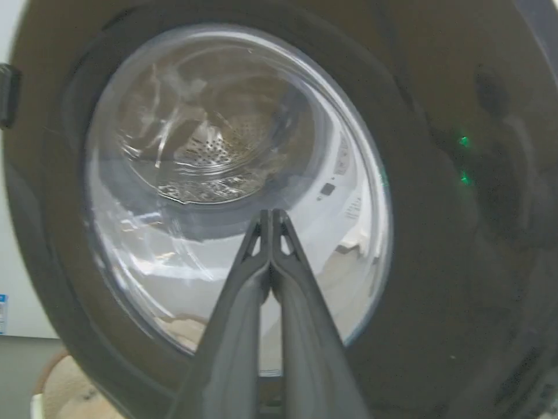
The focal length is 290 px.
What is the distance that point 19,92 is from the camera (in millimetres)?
257

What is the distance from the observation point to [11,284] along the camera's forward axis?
16.58 inches

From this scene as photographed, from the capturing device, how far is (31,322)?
1.563ft

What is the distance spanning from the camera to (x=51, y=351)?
512 millimetres

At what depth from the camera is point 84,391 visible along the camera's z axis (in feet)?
1.324

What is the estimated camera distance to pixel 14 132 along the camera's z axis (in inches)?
10.65

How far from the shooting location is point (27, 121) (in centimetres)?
27.4
